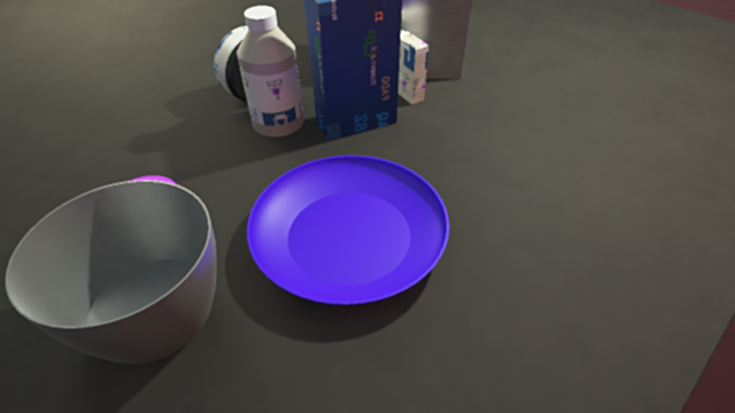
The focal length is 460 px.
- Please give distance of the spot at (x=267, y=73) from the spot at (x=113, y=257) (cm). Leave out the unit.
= 22.9
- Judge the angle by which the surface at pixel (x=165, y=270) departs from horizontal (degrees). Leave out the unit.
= 0
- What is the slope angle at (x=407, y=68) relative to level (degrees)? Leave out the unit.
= 90
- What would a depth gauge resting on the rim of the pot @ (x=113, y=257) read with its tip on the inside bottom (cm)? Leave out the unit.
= 7.6
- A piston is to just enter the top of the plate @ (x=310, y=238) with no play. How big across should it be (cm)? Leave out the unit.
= 17.3
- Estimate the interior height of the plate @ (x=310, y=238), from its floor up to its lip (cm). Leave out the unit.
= 2.2
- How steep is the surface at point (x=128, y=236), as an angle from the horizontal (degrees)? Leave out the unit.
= 75
